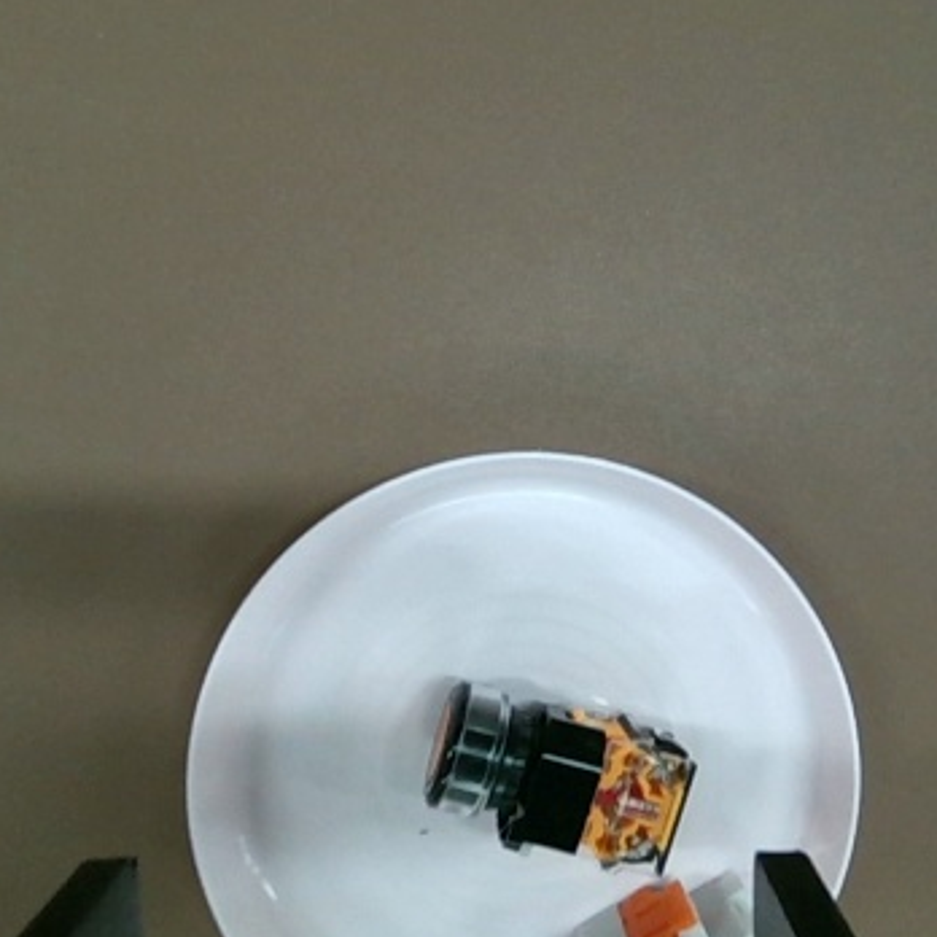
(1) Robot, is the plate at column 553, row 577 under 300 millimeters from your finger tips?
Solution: Yes
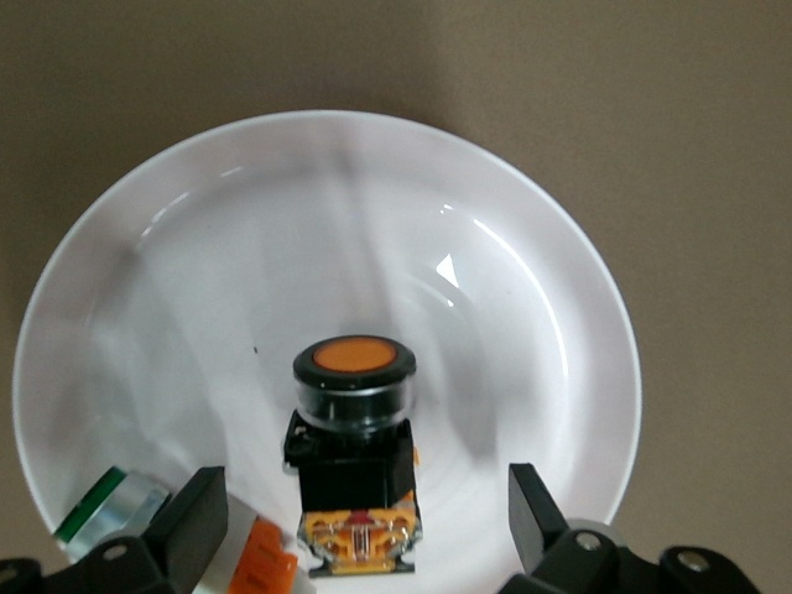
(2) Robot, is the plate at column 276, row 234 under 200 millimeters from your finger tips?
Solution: Yes
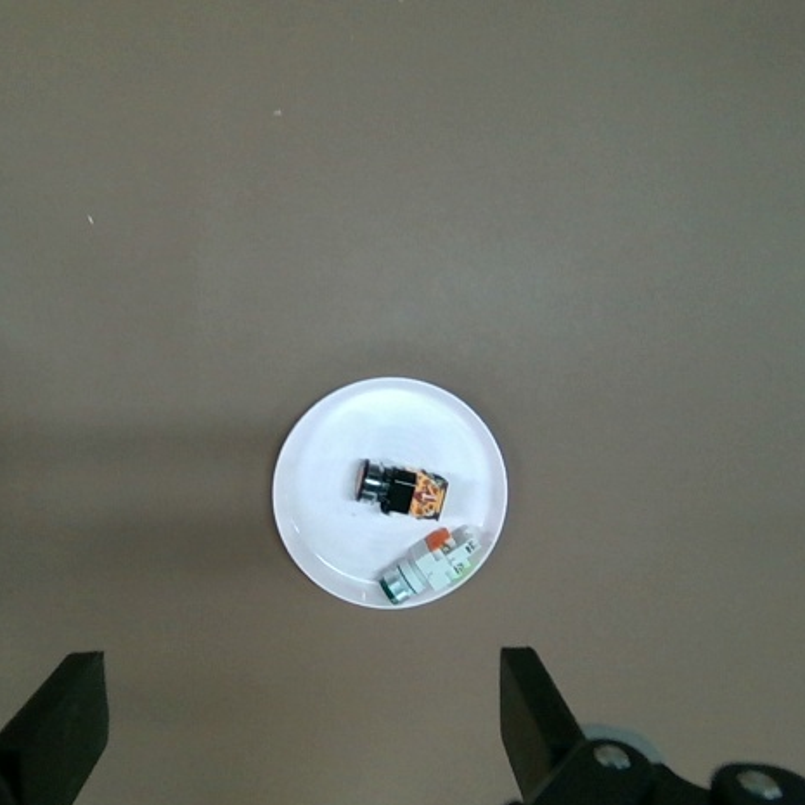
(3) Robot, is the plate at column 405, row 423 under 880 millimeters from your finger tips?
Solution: Yes
